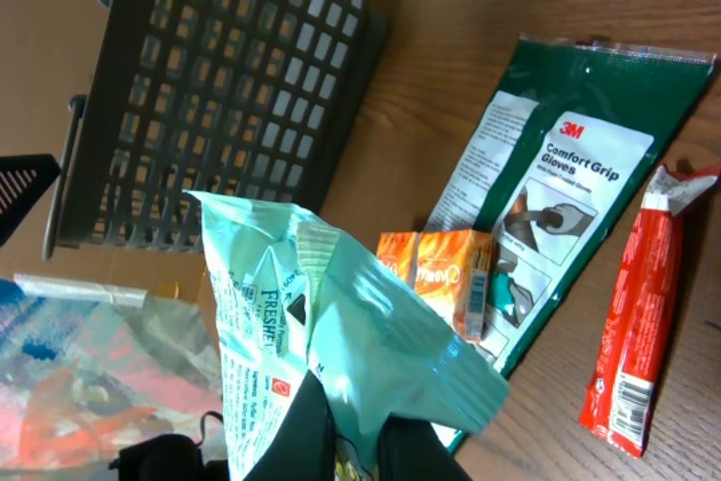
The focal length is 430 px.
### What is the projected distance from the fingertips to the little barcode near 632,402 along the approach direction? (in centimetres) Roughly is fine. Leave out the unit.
9

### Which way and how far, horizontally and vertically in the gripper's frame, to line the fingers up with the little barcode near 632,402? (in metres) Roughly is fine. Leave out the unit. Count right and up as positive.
[0.14, -0.09]

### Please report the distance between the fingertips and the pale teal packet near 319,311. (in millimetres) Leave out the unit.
22

